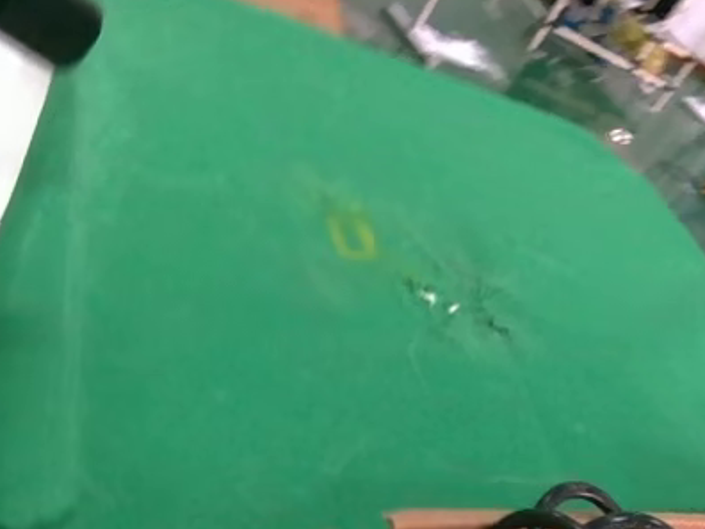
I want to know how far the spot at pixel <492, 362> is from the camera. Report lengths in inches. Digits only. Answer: 16.2
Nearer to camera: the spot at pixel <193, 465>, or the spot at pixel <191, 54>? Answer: spot at pixel <193, 465>
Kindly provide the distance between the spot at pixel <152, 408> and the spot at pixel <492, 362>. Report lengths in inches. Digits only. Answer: 8.1
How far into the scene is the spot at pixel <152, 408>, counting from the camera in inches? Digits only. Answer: 11.3
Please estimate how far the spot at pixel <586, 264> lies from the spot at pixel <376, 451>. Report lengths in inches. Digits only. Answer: 12.5
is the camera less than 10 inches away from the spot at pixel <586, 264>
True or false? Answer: False.
